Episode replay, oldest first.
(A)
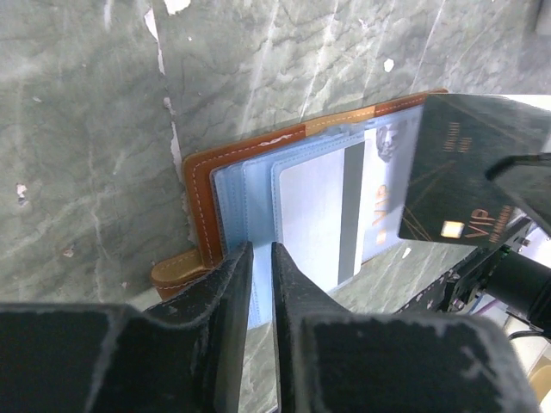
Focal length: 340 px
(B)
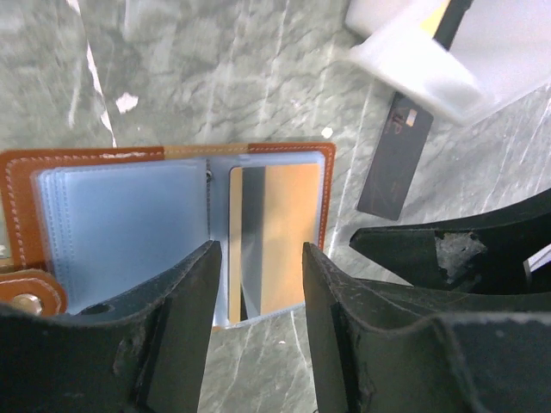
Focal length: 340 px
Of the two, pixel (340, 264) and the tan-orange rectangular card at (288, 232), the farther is the tan-orange rectangular card at (288, 232).
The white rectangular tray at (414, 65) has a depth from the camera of 17 centimeters.
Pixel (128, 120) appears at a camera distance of 14 centimeters.
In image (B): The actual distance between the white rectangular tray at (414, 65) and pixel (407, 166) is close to 10 centimeters.
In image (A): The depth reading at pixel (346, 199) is 17 centimeters.
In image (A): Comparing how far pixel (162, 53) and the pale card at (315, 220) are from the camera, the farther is the pale card at (315, 220).
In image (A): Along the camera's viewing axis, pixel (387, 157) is 18 centimeters out.
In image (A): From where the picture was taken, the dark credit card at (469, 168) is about 16 centimeters away.
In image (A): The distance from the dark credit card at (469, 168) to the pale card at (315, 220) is 8 centimeters.
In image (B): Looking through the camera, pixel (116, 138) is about 14 centimeters away.
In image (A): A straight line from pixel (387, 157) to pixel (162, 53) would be 13 centimeters long.
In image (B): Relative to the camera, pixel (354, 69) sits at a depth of 20 centimeters.
